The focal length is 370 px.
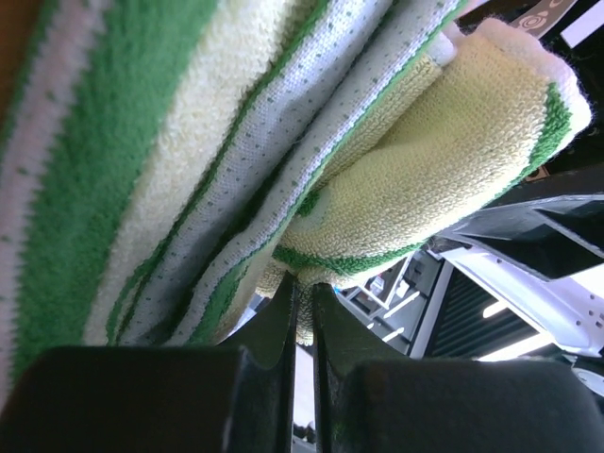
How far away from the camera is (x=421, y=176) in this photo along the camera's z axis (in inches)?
4.28

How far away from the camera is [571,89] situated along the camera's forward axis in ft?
0.301

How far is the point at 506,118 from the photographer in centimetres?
9.6

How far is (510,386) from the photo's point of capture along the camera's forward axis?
32 mm

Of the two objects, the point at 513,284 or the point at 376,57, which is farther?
the point at 513,284

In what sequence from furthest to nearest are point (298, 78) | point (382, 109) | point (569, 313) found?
point (569, 313) > point (382, 109) > point (298, 78)

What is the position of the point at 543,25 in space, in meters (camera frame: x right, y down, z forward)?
(0.103, -0.089, 0.159)

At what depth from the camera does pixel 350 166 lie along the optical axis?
121 mm

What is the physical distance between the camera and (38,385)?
32mm

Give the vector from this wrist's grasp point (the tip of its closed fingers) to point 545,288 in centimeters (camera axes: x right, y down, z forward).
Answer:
(26.2, 4.5, 25.2)

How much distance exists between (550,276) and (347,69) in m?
0.127

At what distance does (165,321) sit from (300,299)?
47 millimetres

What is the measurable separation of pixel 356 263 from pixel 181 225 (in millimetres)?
57

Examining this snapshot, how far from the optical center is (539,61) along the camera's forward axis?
0.306 feet

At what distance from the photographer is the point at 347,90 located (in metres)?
0.099

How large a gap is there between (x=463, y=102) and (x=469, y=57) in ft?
0.048

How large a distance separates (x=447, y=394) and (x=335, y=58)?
8.3 cm

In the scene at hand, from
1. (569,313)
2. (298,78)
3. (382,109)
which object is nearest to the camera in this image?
(298,78)

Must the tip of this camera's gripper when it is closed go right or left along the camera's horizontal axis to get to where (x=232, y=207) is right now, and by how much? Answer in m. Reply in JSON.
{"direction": "left", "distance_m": 0.021}

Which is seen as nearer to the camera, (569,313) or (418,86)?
(418,86)

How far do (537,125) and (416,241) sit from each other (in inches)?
1.83

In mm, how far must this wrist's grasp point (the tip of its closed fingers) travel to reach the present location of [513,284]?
349

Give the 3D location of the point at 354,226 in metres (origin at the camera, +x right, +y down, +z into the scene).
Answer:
(0.015, -0.001, 0.117)

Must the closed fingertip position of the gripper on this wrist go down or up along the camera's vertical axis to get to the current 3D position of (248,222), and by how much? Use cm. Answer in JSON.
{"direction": "up", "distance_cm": 2.3}

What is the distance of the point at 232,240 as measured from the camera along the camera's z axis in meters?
0.112

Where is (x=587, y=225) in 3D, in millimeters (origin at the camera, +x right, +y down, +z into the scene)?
(109, -2, 142)
